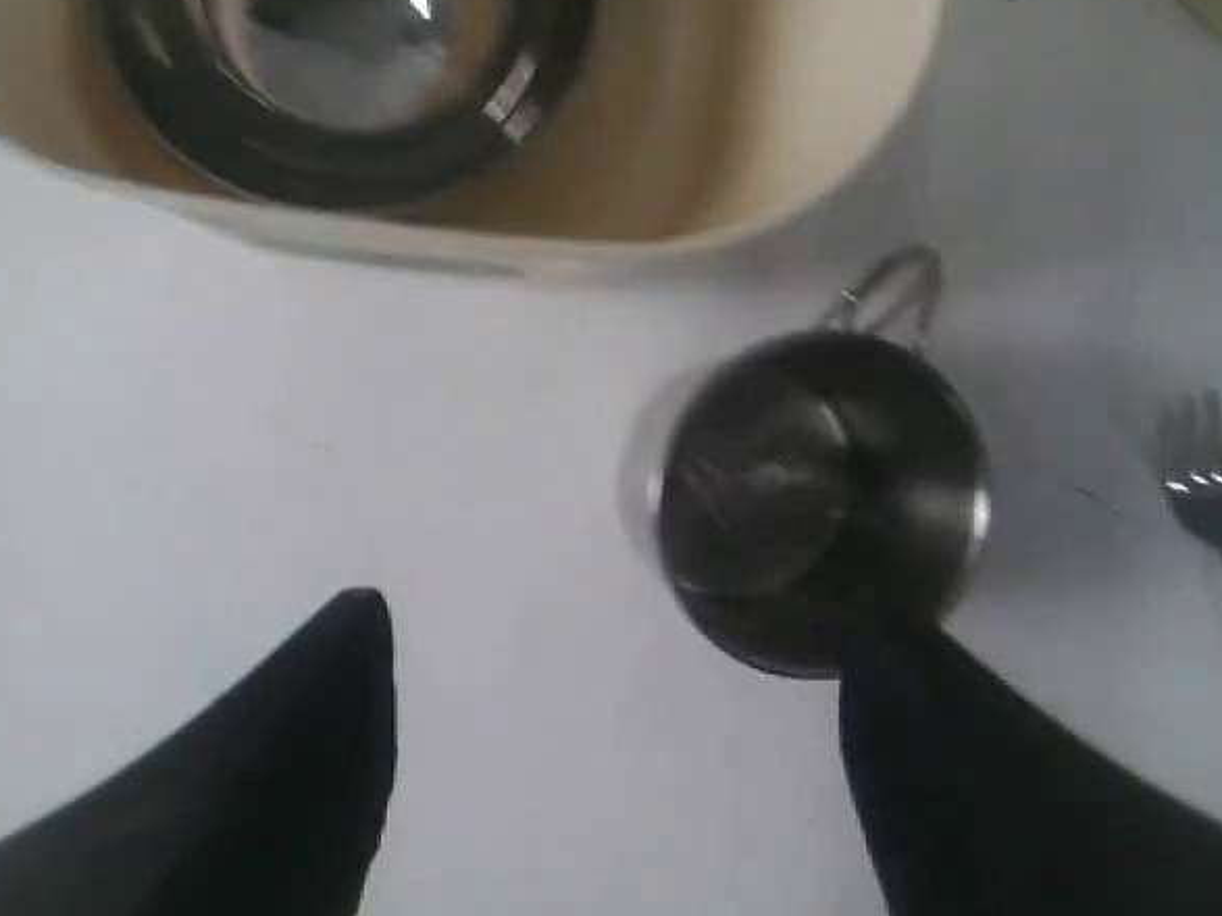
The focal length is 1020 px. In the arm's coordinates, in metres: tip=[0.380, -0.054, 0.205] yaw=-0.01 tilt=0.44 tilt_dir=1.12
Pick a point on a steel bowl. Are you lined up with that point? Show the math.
Steel bowl: pixel (350, 40)
Going straight down, the gripper lands at: (483, 517)
Offset right in the image ≈ -0.039 m
Offset up in the image ≈ 0.137 m
Image right, in the arm's axes = (cos(yaw), sin(yaw)) = (cos(-0.01), sin(-0.01)) = (1.000, -0.010)
Image up, in the arm's axes = (-sin(yaw), cos(yaw)) = (0.010, 1.000)
Move = offset right × image right + offset up × image up = -0.039 × (1.000, -0.010) + 0.137 × (0.010, 1.000) = (-0.038, 0.137) m
New position = tip + move = (0.380, -0.054) + (-0.038, 0.137) = (0.342, 0.083) m
Length of the move = √((-0.038)² + 0.137²) = 0.142 m
Lined up (within 0.02 m)? 0.142 ≥ 0.02, so no
